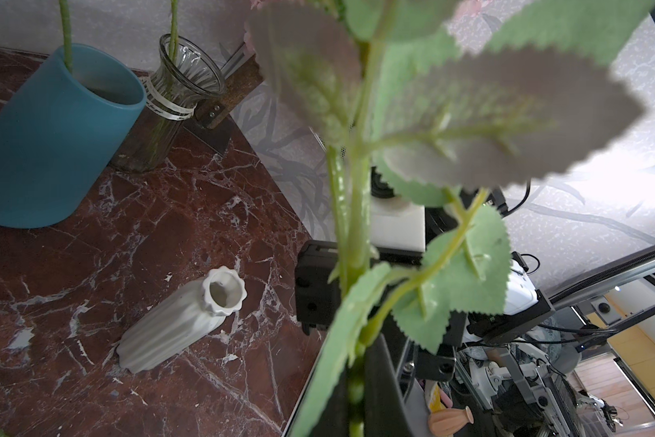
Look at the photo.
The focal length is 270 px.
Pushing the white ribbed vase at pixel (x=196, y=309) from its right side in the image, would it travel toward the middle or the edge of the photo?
the edge
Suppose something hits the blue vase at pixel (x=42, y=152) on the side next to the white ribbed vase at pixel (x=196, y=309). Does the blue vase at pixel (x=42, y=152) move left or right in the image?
left
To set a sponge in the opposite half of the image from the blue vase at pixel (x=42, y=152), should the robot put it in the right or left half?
right
